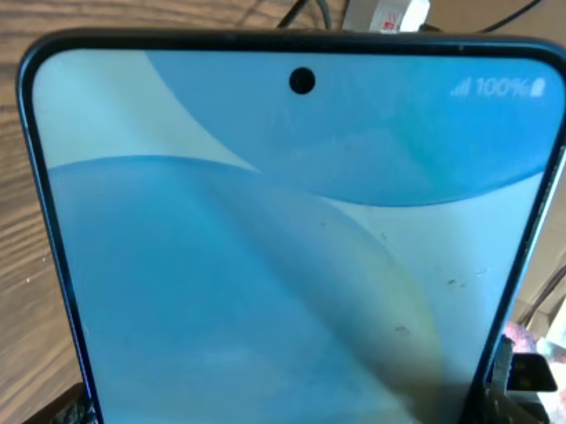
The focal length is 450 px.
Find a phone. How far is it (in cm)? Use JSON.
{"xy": [297, 178], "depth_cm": 6.3}
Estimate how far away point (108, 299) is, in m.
0.073
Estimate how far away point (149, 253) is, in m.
0.069
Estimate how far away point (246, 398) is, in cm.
8.4
